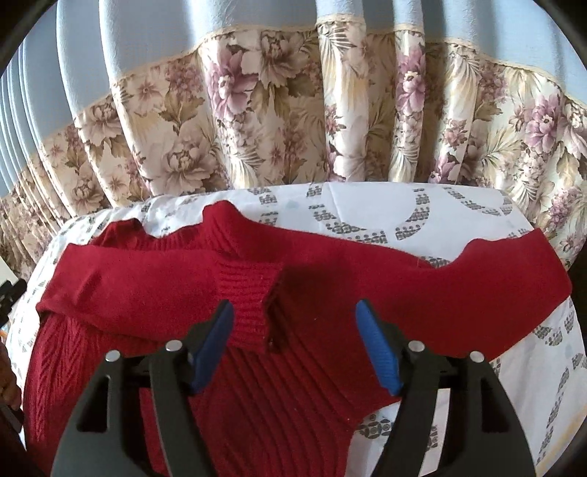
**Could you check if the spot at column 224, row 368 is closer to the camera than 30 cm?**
Yes

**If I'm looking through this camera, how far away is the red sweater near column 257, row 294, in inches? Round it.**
It's about 6 in away.

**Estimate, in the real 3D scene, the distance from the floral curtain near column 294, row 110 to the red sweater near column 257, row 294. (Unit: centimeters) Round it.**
roughly 40 cm

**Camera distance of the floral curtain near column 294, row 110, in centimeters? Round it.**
Maybe 41 cm.

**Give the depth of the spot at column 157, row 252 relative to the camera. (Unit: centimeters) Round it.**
It's roughly 21 cm from the lens.

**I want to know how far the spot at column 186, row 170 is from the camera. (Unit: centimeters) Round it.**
45 cm from the camera.

